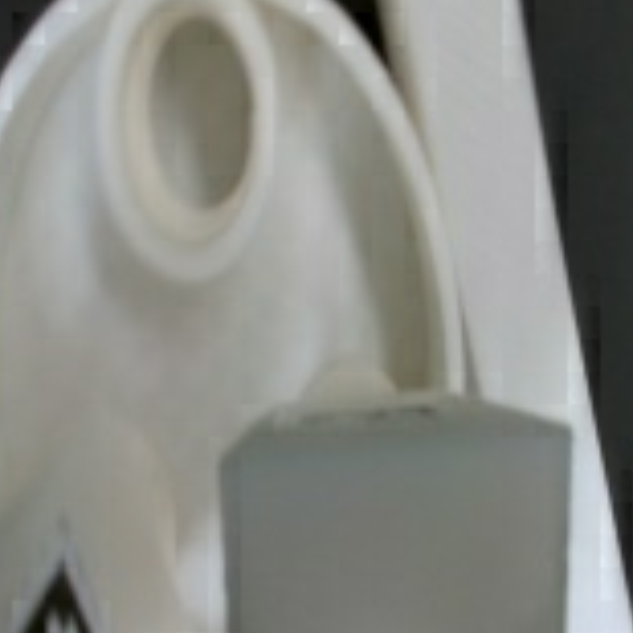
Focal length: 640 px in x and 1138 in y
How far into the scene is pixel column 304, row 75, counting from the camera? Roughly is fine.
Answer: ~14 cm
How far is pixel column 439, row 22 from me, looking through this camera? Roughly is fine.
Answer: ~12 cm
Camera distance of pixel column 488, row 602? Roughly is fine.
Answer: ~7 cm
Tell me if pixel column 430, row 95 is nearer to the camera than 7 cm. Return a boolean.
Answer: false
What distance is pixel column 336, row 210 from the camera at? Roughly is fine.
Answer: ~14 cm
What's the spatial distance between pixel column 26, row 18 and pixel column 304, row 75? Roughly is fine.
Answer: ~6 cm
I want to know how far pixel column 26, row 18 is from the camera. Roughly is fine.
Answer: ~15 cm
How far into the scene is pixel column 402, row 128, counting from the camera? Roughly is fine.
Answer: ~13 cm
